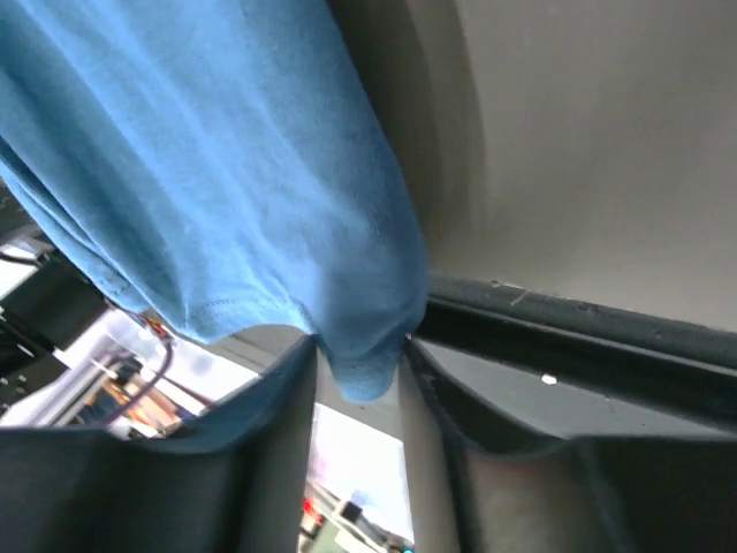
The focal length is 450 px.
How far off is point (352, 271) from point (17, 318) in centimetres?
33.7

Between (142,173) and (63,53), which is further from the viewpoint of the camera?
(142,173)

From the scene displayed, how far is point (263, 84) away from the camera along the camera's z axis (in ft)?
0.297

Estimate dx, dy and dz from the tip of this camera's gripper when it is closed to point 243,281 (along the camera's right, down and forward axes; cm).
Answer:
(-3.9, -2.0, 0.5)

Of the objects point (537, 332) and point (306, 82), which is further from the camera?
point (537, 332)

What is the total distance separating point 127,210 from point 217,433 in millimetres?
110

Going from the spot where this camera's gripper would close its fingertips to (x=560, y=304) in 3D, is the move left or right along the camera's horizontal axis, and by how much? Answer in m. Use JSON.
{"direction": "right", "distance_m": 0.055}

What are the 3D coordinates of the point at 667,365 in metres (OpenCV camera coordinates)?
(0.080, 0.023, 0.120)

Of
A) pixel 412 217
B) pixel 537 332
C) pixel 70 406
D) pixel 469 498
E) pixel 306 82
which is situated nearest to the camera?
pixel 469 498

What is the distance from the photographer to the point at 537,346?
0.141 meters

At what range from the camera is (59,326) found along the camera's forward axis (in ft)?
1.138

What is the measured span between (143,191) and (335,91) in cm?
8.7

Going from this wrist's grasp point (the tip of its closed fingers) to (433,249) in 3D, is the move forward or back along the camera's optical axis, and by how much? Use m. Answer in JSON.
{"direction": "back", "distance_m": 0.021}

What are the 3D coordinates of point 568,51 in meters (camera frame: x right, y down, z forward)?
(0.032, -0.037, 0.071)

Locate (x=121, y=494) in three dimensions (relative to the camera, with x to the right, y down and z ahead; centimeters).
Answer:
(-1.8, 1.5, 3.2)

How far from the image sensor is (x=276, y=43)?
8.4 centimetres

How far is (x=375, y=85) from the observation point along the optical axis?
0.096 m

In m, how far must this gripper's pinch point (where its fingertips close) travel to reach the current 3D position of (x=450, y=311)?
0.033

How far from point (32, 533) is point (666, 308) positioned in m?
0.114

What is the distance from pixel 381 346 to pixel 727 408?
0.093m

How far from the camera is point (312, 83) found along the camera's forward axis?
0.288 feet

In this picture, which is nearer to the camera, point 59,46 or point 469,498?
point 469,498

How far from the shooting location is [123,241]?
0.511 ft

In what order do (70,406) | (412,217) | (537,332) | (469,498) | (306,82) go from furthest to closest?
(70,406)
(537,332)
(412,217)
(306,82)
(469,498)

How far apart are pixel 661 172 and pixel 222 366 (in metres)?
0.375

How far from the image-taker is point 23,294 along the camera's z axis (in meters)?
0.339

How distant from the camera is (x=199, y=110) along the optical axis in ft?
0.350
